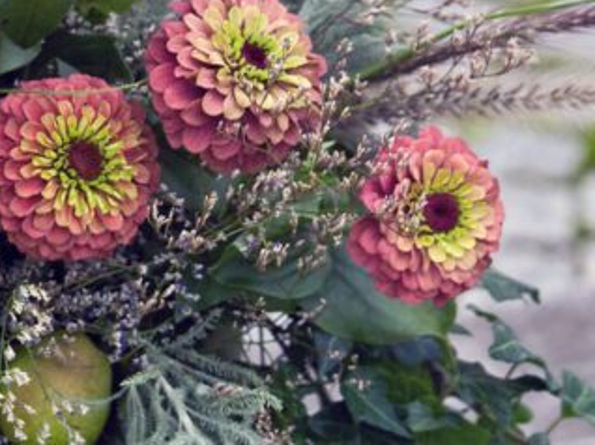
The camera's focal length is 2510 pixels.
Determine whether the lime green flower center @ (83, 163) is narrower than 8 cm. (Y/N)
Y.
Estimate the camera's range to the lime green flower center @ (83, 163). Answer in cm. No need to be exact. Tell me briefly.
Depth: 82 cm.
